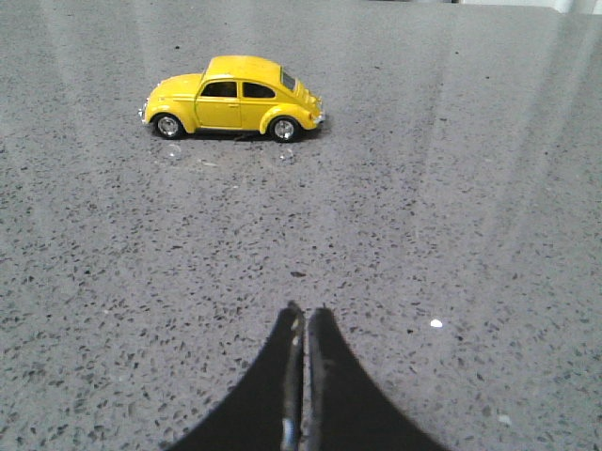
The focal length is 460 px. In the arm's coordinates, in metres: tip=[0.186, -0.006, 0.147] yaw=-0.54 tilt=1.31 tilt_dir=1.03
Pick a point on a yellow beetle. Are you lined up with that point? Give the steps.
Yellow beetle: at (243, 93)
Spot straight below the gripper: (308, 425)
Offset right in the image ≈ -0.033 m
Offset up in the image ≈ 0.181 m
Image right, in the arm's axes = (cos(yaw), sin(yaw)) = (cos(-0.54), sin(-0.54)) = (0.858, -0.514)
Image up, in the arm's axes = (-sin(yaw), cos(yaw)) = (0.514, 0.858)
Move = offset right × image right + offset up × image up = -0.033 × (0.858, -0.514) + 0.181 × (0.514, 0.858) = (0.065, 0.172) m
Goal = tip + move = (0.186, -0.006) + (0.065, 0.172) = (0.251, 0.166) m
Length of the move = √(0.065² + 0.172²) = 0.184 m
Lined up (within 0.02 m)? 0.184 ≥ 0.02, so no
